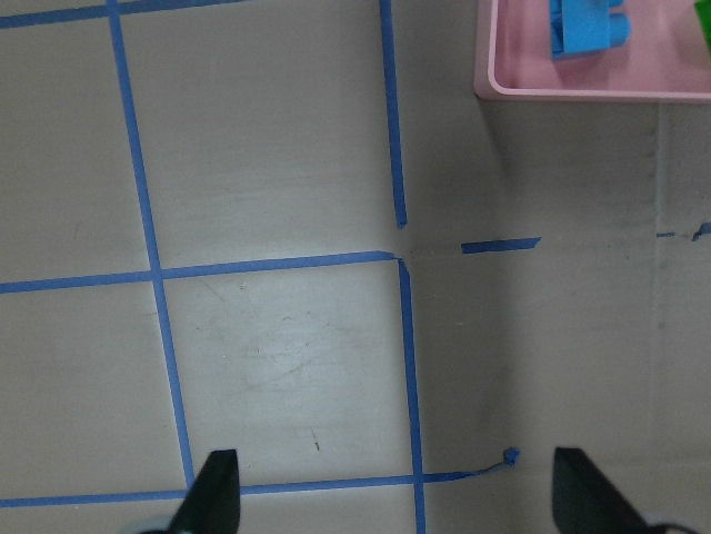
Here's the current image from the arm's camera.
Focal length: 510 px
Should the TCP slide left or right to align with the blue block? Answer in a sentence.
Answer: Aligning the TCP with the blue block requires a shift to the right.
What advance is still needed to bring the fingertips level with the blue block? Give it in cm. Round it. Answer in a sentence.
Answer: Along where the gripper points, the separation between its tips and the blue block is 28 cm.
